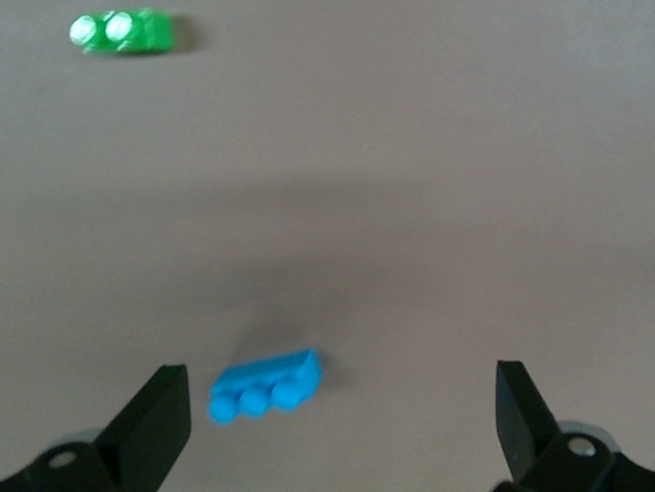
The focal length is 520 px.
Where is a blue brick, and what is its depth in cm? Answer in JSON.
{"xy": [264, 386], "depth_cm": 47.4}
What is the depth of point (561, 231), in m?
0.46
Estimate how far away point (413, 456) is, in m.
0.52
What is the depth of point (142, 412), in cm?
12.2
